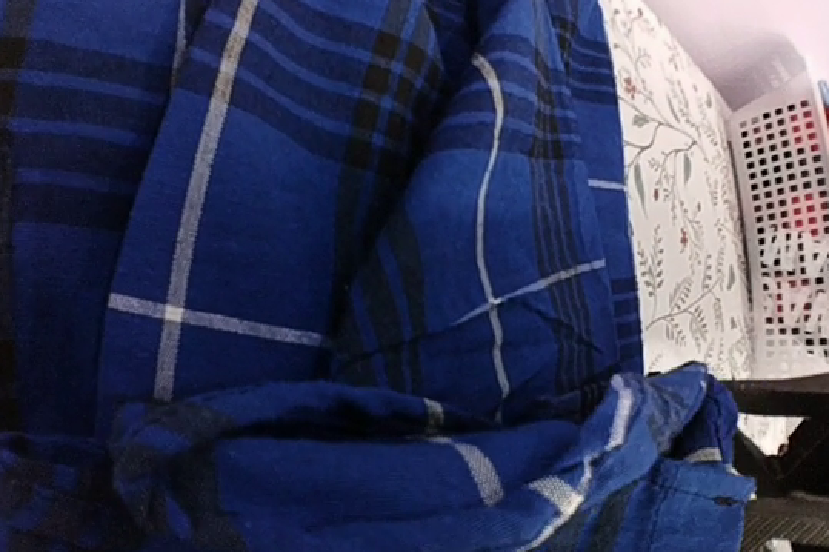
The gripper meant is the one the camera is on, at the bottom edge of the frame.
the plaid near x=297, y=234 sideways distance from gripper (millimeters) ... left: 33
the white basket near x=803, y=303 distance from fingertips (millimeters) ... 428
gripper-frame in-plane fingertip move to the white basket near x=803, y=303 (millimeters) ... right: 311, down: 92
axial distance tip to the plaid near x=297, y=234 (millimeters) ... 43
